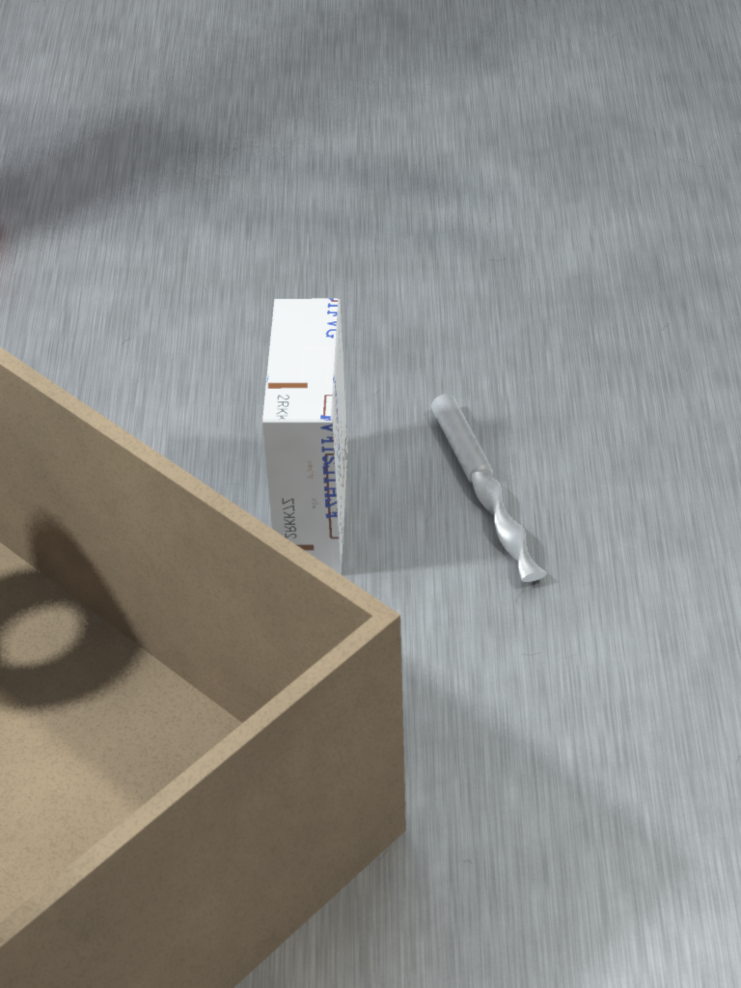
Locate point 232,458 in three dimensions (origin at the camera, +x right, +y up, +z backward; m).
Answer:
(-0.062, 0.016, -0.889)

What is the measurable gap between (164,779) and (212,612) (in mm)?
69

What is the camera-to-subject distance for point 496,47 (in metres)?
1.120

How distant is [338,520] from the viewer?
2.668 ft

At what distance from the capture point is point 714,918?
71.3 centimetres

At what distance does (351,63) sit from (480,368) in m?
0.267

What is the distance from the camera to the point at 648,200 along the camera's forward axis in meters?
1.015

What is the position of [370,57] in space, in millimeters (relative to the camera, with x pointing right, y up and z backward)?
(0, 244, -1117)

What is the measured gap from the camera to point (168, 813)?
60.8 cm

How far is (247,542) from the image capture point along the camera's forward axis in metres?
0.693

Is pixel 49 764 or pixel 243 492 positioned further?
pixel 243 492

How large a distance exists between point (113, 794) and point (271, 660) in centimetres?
8.4

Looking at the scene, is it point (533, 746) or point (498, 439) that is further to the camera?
point (498, 439)

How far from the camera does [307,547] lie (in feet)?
2.705

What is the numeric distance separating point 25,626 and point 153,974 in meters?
0.208

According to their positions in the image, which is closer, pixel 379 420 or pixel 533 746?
pixel 533 746

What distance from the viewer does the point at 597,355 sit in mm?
931
